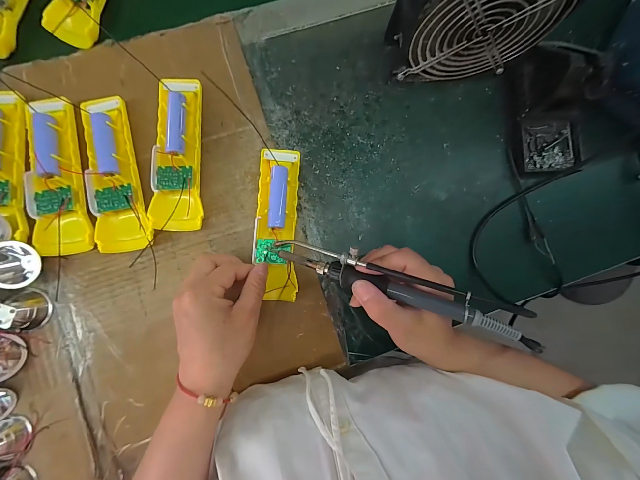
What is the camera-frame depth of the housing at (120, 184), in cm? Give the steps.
Edges: (100, 98), (128, 252)
Actual size across the view ≈ 16.0 cm
Apparent size = √((128 − 100)² + (252 − 98)²) = 157 px
Focal length ≈ 280 px
Depth = focal length × actual size ÷ apparent size = 280 × 16.0 ÷ 157 = 28.5 cm
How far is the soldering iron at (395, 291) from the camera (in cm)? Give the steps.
Edges: (272, 249), (537, 342)
Actual size across the view ≈ 22.8 cm
Apparent size = √((537 − 272)² + (342 − 249)²) = 281 px
Depth = focal length × actual size ÷ apparent size = 280 × 22.8 ÷ 281 = 22.7 cm
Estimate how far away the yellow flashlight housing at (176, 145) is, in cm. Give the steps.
Edges: (176, 78), (176, 231)
Actual size across the view ≈ 15.5 cm
Apparent size = 231 − 78 = 153 px
Depth = focal length × actual size ÷ apparent size = 280 × 15.5 ÷ 153 = 28.4 cm
